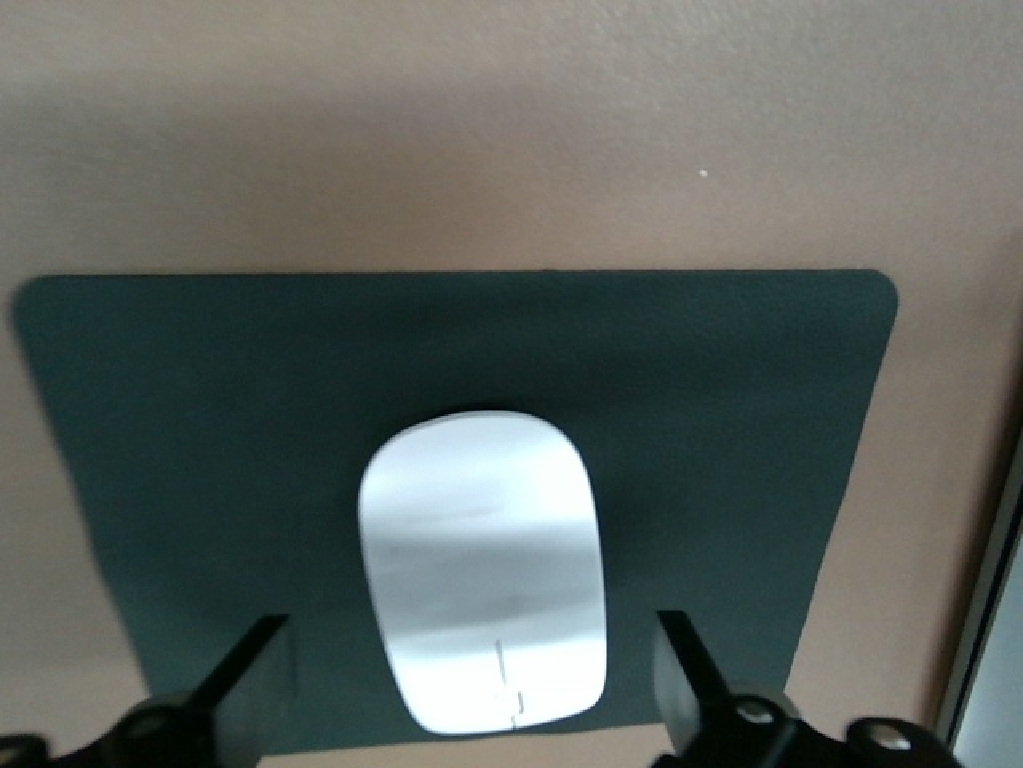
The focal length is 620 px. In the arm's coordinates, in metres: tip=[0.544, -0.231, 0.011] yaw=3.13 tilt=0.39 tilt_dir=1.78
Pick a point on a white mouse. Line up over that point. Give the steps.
White mouse: at (481, 560)
Spot straight below the gripper: (477, 625)
Offset right in the image ≈ 0.003 m
Offset up in the image ≈ 0.023 m
Image right, in the arm's axes = (cos(yaw), sin(yaw)) = (cos(3.13), sin(3.13)) = (-1.000, 0.012)
Image up, in the arm's axes = (-sin(yaw), cos(yaw)) = (-0.012, -1.000)
Move = offset right · image right + offset up · image up = 0.003 · (-1.000, 0.012) + 0.023 · (-0.012, -1.000) = (-0.003, -0.023) m
Goal = tip + move = (0.544, -0.231) + (-0.003, -0.023) = (0.541, -0.254) m
Length of the move = √((-0.003)² + (-0.023)²) = 0.023 m
Lined up to begin with (within 0.02 m)? 0.023 ≥ 0.02, so no
